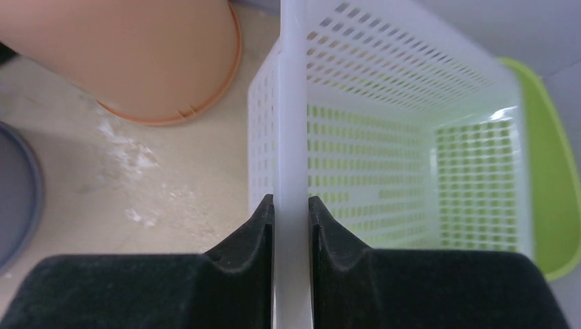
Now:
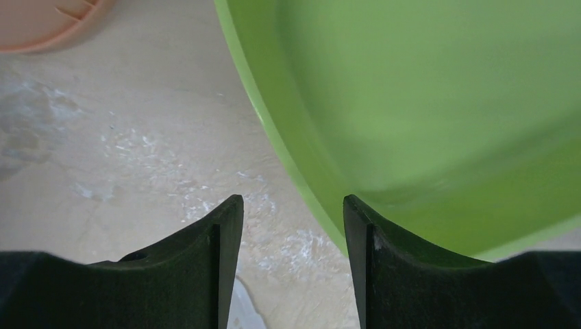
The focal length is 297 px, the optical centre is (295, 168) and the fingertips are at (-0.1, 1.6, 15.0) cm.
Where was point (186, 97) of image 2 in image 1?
[226, 175]
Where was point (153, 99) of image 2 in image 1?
[205, 171]
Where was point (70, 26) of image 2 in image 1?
[176, 118]
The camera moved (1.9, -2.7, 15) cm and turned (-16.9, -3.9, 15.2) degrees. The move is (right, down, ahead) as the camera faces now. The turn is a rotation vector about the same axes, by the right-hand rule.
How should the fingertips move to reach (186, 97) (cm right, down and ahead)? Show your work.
Match in image 1: (226, 175)
Lens distortion: small
Corrected for the turn = (226, 175) rotated by (16.9, 3.9, -15.2) degrees = (238, 103)
Disparity in x = 238 - 186 = 52 px
Pixels from centre = 238 - 295 = -57 px
Depth = (focal length * move right - pixels from centre * move ahead) / disparity = (297 * 1.9 - (-57) * 15) / 52 = (564.3 - (-855)) / 52 = 1419.3 / 52 = 27.3 cm
Right of the camera ≈ -10.2 cm
Down from the camera ≈ -6.6 cm
Offset = (right, down, depth) - fingertips = (-10.2, -6.6, 27.3) - (-0.1, 1.6, 15.0) = (-10.1, -8.2, 12.3) cm
Between the fingers? no
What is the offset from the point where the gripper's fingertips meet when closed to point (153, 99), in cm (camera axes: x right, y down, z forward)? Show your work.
Match in image 1: (205, 171)
Lens distortion: small
Corrected for the turn = (205, 171) rotated by (16.9, 3.9, -15.2) degrees = (217, 105)
Disparity in x = 217 - 153 = 64 px
Pixels from centre = 217 - 295 = -78 px
Depth = (focal length * move right - pixels from centre * move ahead) / disparity = (297 * 1.9 - (-78) * 15) / 64 = (564.3 - (-1170)) / 64 = 1734.3 / 64 = 27.1 cm
Right of the camera ≈ -13.1 cm
Down from the camera ≈ -6.3 cm
Offset = (right, down, depth) - fingertips = (-13.1, -6.3, 27.1) - (-0.1, 1.6, 15.0) = (-13.0, -7.9, 12.1) cm
Between the fingers? no
